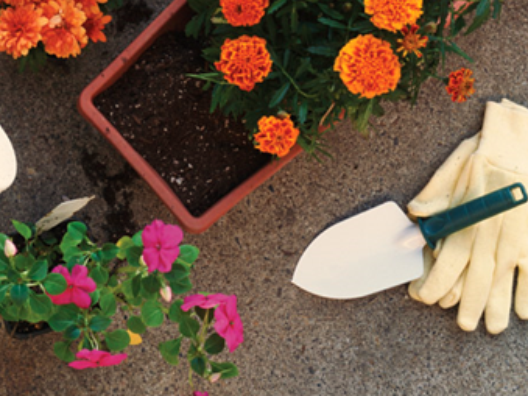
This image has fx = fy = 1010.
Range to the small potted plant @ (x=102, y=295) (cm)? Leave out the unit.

94.1

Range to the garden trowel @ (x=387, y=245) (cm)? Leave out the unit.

117.1

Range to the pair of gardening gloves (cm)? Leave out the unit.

116.4

